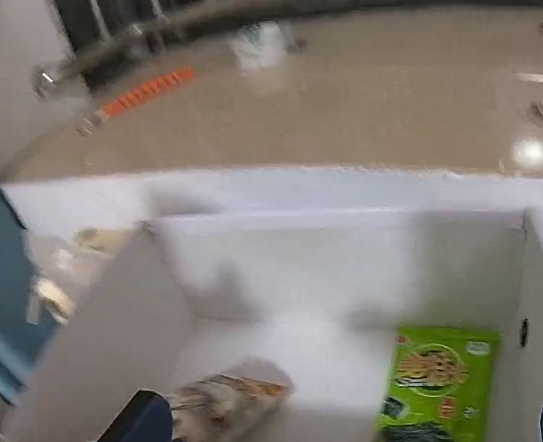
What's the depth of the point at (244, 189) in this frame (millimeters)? 382
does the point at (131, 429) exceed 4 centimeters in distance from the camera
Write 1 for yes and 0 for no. 1
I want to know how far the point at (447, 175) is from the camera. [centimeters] 28.7
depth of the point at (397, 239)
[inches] 10.9
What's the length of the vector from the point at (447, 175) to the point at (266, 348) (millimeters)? 195
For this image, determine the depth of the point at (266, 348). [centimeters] 35.5
